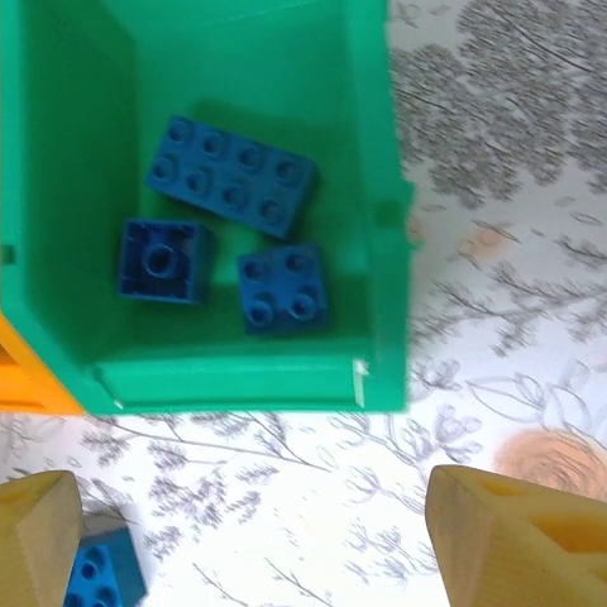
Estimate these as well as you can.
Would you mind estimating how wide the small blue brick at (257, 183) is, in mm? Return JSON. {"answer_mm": 30}
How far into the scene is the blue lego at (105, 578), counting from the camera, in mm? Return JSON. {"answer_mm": 202}
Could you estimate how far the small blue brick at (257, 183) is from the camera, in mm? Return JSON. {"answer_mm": 189}
